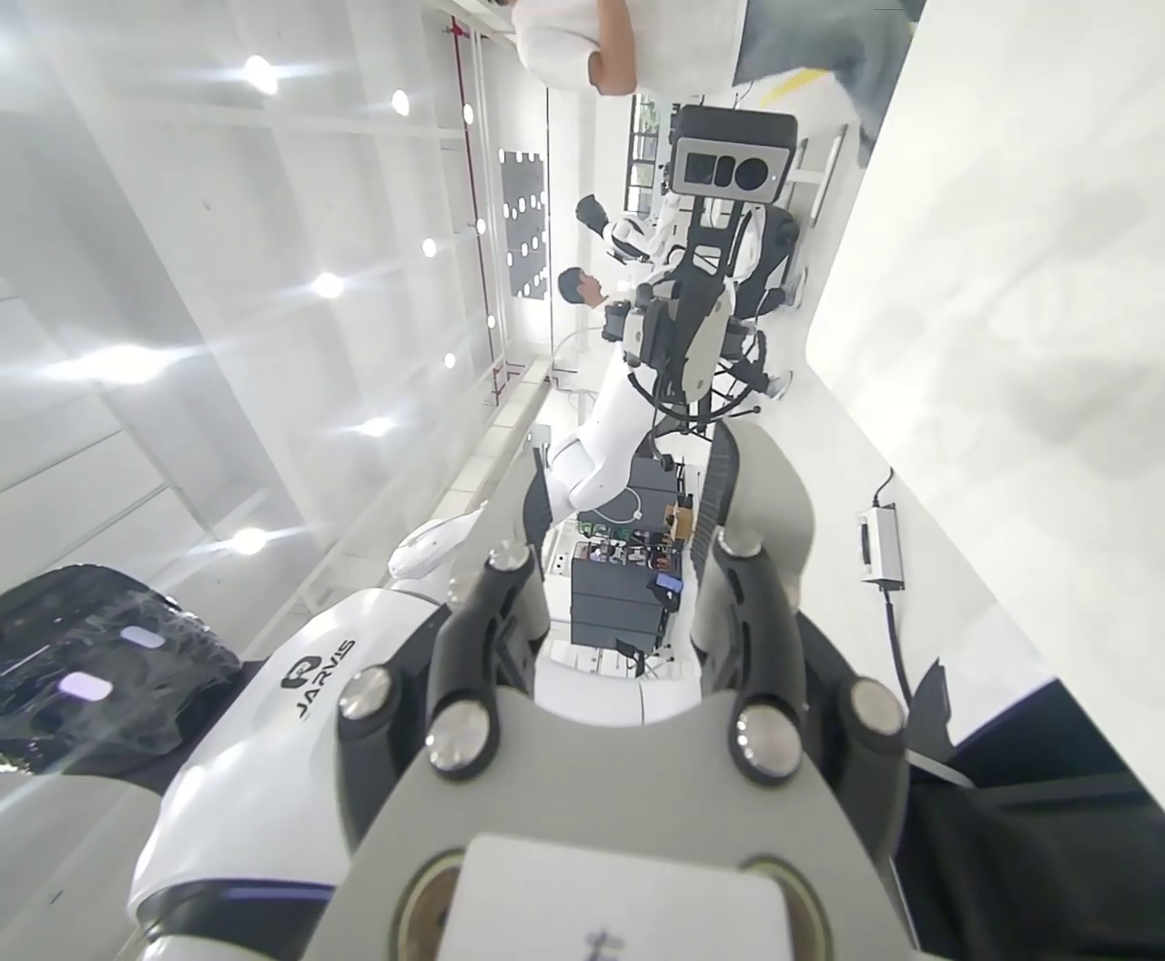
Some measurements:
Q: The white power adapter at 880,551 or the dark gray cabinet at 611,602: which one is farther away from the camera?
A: the dark gray cabinet
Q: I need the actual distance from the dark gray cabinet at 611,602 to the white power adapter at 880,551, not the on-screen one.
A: 390.6 cm
